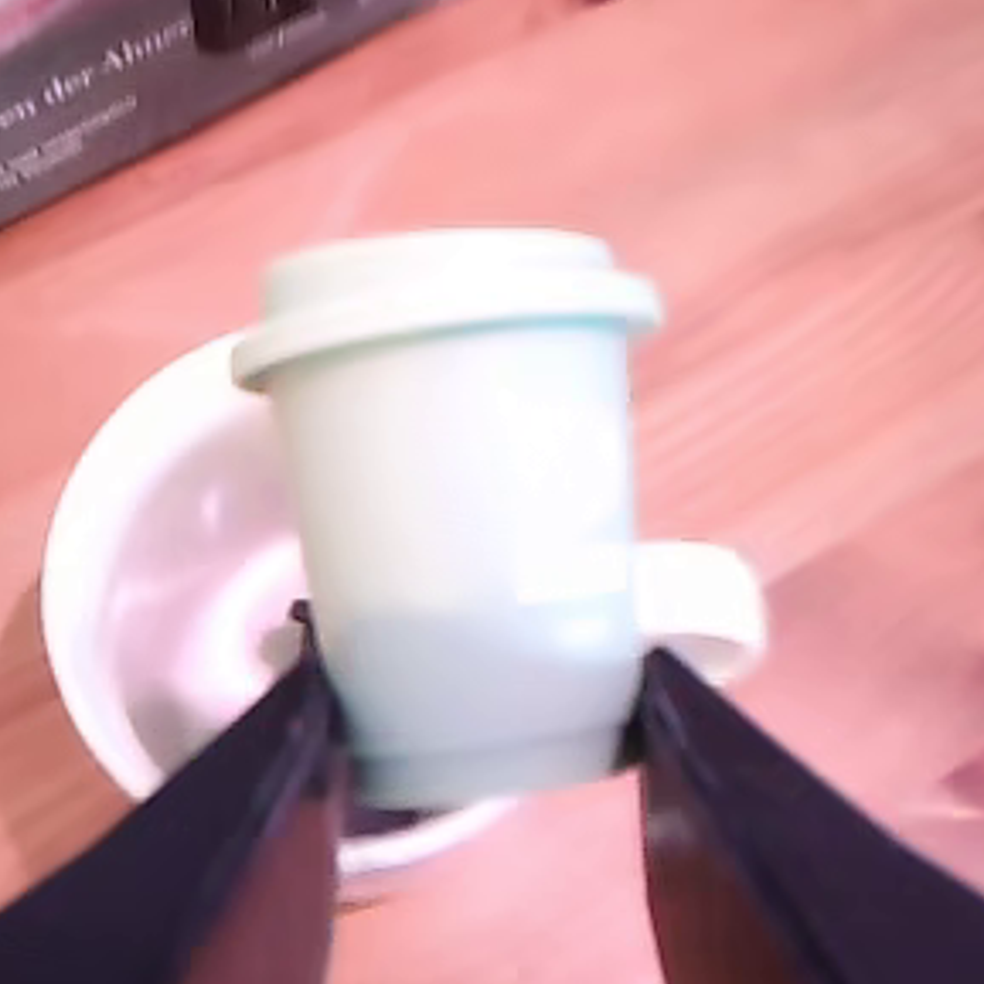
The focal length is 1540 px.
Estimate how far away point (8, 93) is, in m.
0.302
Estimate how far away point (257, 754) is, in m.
0.111
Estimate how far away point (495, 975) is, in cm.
27.2
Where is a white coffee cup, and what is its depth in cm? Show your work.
Location: (444, 372)
Edge pixels: (422, 233), (586, 777)
Apparent span = √((586 − 422)² + (777 − 233)²) = 568 px
Actual span ≈ 4.3 cm
Distance = focal length × actual span / apparent span = 1540 × 4.3 / 568 = 11.7 cm
